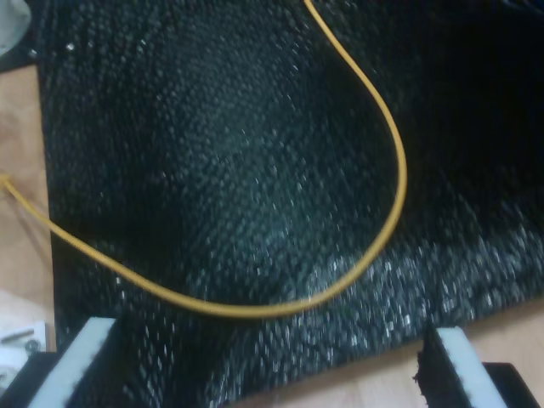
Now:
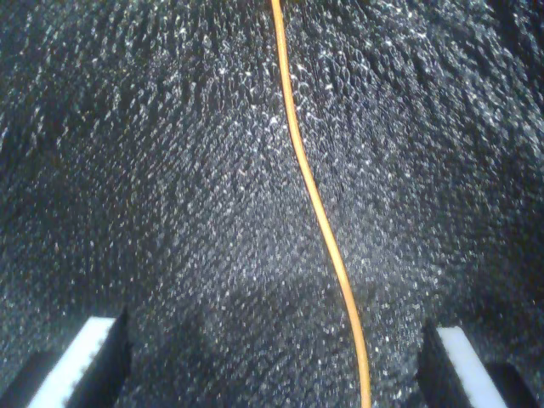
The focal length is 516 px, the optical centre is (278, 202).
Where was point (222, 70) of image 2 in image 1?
out of view
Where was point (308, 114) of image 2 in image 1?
out of view
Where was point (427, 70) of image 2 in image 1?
out of view
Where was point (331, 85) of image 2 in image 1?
out of view
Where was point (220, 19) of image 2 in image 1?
out of view
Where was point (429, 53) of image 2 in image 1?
out of view
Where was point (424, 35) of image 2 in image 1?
out of view
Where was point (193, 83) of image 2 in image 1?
out of view
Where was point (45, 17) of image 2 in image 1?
out of view
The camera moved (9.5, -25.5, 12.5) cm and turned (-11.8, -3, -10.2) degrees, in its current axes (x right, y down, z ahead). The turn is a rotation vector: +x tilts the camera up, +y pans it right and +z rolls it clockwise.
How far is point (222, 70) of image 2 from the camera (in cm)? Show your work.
Same point in image 1: out of view, so can't triangulate
Depth ≈ 38.4 cm
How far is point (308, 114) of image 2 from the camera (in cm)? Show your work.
Same point in image 1: out of view, so can't triangulate
Depth ≈ 37.3 cm
